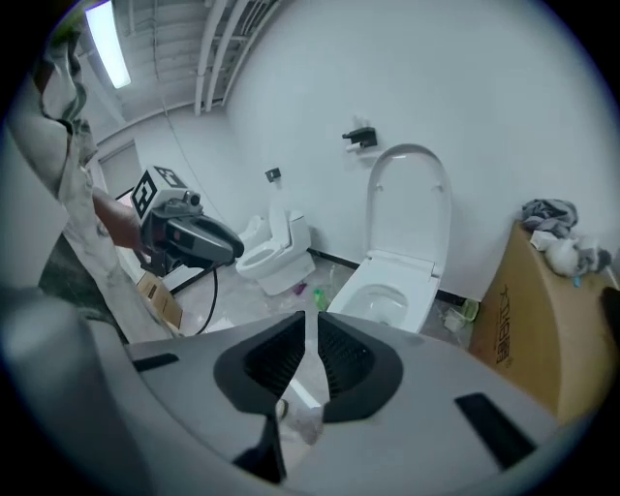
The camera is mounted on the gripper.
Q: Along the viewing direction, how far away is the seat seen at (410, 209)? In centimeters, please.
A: That's 57.2 centimeters.
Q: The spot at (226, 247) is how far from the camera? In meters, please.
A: 0.173 meters.
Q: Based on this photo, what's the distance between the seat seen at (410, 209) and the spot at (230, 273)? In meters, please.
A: It comes to 2.390 meters.
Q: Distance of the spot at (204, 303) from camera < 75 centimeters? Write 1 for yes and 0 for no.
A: 0
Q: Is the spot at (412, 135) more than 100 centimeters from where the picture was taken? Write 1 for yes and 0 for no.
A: 0
